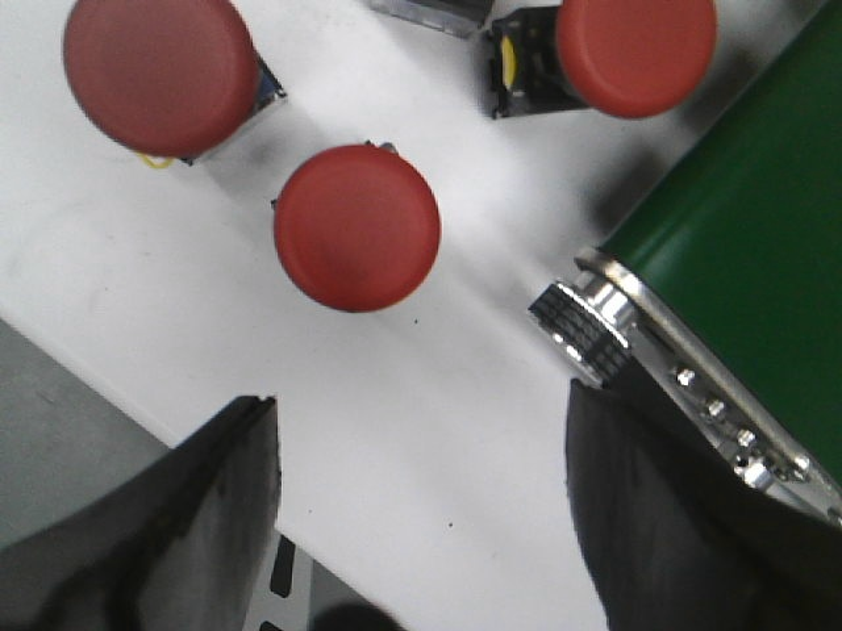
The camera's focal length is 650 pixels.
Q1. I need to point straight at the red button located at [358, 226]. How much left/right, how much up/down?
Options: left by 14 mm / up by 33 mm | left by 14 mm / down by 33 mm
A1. left by 14 mm / up by 33 mm

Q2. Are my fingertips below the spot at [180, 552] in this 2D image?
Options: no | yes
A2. no

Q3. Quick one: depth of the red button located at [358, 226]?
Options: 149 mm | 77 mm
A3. 149 mm

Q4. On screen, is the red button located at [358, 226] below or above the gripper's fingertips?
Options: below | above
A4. above

